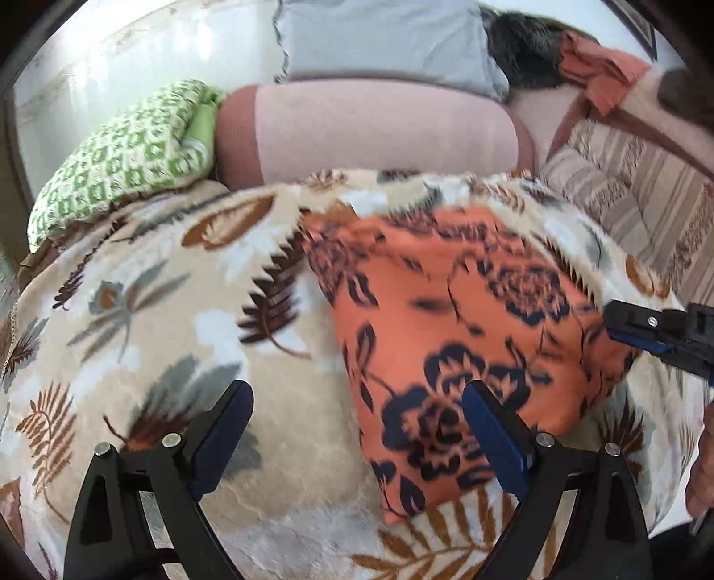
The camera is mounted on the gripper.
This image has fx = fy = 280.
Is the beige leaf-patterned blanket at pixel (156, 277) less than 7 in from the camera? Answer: No.
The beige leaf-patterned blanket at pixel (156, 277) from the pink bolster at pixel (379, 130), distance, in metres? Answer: Estimated: 0.482 m.
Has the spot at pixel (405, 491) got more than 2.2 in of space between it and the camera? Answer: Yes.
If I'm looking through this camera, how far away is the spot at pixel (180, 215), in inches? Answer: That's 14.4 in.
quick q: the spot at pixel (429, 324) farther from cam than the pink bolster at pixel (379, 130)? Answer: No.
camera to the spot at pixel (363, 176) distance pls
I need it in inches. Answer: The spot at pixel (363, 176) sits about 18.5 in away.
